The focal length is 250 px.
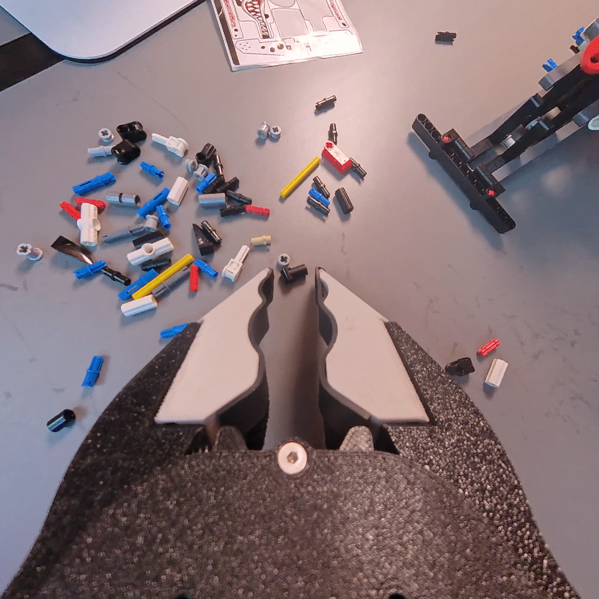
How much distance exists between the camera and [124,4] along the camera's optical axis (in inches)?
7.21

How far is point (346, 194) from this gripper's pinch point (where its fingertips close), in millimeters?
65

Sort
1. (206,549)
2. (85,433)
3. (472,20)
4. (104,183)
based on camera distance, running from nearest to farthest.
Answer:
(206,549) → (85,433) → (104,183) → (472,20)

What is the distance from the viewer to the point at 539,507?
5.66 inches

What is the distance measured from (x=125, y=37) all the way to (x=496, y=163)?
27.9cm

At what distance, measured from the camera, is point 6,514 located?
11.9 cm

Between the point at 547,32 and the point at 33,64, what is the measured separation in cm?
41.7

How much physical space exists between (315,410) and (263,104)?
21.1 cm

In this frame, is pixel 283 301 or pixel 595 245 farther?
pixel 595 245

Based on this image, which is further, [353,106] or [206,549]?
[353,106]

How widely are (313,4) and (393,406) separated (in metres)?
0.30

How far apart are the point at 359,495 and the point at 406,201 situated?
181 mm

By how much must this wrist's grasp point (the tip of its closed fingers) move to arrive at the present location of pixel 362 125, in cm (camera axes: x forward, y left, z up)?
(3.5, -4.7, 11.6)

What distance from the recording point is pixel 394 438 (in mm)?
60

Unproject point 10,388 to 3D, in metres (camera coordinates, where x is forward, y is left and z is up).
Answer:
(0.130, 0.149, -0.046)

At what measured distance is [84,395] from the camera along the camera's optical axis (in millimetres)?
133

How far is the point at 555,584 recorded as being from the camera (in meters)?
0.04

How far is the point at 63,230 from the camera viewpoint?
5.89 inches

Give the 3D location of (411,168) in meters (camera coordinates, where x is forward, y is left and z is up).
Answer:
(0.184, -0.082, 0.096)

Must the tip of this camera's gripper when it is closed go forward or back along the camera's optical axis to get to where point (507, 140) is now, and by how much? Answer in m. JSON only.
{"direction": "forward", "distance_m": 0.030}

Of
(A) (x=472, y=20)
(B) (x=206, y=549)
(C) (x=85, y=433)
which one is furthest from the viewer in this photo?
(A) (x=472, y=20)

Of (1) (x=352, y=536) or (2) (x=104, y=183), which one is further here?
(2) (x=104, y=183)

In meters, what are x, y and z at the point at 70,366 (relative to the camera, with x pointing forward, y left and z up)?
(0.135, 0.123, -0.036)

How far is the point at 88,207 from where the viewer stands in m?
0.15

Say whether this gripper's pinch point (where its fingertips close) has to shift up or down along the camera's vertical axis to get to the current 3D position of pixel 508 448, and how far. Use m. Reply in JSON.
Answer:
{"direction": "down", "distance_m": 0.103}

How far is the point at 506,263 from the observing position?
176 mm

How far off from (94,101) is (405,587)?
10.54 inches
